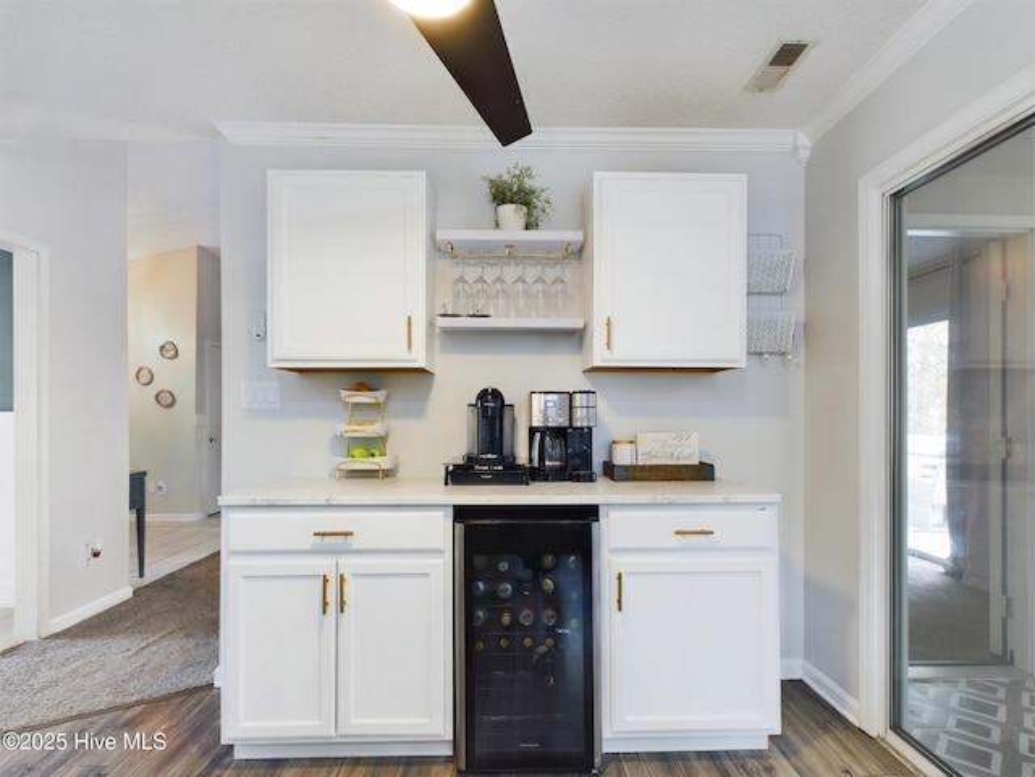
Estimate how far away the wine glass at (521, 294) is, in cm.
249.2
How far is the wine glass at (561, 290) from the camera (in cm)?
255.5
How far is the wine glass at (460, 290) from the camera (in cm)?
249.2
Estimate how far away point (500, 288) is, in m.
2.516
